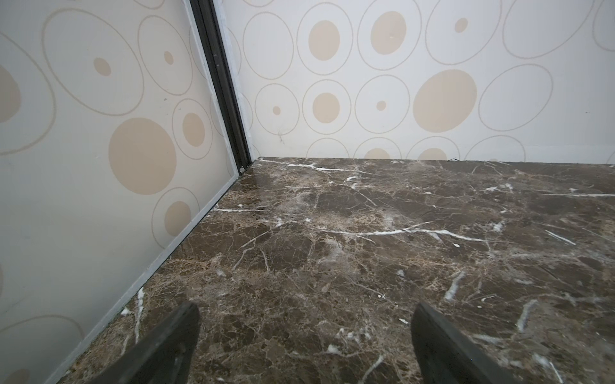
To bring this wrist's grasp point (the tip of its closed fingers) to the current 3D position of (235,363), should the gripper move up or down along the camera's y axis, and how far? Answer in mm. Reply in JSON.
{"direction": "down", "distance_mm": 85}

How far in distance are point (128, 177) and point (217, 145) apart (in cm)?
20.8

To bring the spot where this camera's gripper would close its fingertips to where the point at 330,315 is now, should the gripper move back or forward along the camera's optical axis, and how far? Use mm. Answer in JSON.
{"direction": "forward", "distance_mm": 113}

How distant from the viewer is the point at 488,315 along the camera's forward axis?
0.636ft

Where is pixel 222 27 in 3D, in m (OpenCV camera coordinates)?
(-0.161, -0.303, 0.422)

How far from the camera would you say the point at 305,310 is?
0.21 m

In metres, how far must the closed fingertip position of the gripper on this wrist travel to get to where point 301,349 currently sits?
0.12

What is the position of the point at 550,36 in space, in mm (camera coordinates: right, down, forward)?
(381, -225, 333)

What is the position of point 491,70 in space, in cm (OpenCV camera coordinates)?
(32.0, -19.6, 36.9)

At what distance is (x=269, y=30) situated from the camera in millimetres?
408

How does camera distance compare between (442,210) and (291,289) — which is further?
(442,210)

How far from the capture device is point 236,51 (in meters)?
0.44

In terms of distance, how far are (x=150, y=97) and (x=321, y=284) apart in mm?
351

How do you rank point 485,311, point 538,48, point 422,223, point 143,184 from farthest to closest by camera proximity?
1. point 538,48
2. point 143,184
3. point 422,223
4. point 485,311

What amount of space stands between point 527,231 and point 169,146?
52.3 centimetres

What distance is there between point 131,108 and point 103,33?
3.24 inches

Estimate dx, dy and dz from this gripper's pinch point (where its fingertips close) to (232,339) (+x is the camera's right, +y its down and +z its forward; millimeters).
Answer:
(-66, 76, 105)

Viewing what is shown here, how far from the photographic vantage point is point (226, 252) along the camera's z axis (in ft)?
0.94

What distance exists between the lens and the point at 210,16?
397mm

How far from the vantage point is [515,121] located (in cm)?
39.7

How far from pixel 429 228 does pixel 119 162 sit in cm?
41.9

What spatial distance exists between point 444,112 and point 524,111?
0.426 feet

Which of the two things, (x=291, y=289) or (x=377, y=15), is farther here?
(x=377, y=15)

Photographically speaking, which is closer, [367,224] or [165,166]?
[367,224]

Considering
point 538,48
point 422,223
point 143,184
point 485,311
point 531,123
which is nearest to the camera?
point 485,311

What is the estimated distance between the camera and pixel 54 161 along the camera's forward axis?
0.23 metres

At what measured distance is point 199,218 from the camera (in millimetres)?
426
